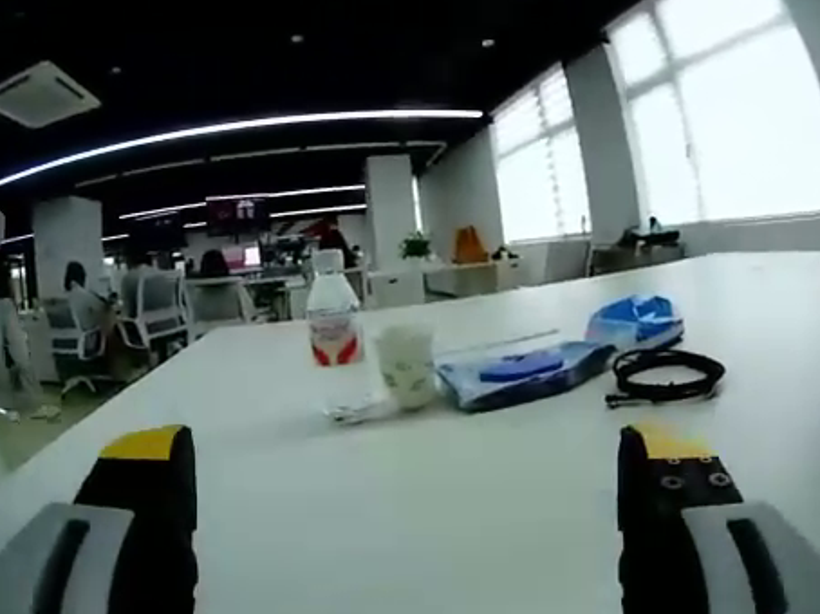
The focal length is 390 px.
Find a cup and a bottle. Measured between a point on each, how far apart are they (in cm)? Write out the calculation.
Cup: pixel (405, 345), depth ≈ 37.9 cm
Bottle: pixel (333, 302), depth ≈ 36.7 cm
Difference across the image ≈ 8.3 cm
Depth difference = 37.9 − 36.7 = 1.2 cm
Straight-line distance = √(difference across the image² + depth difference²) = √(8.3² + 1.2²) = 8.4 cm
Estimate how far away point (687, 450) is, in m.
0.077
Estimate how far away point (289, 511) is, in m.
0.214
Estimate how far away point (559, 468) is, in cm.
23.6
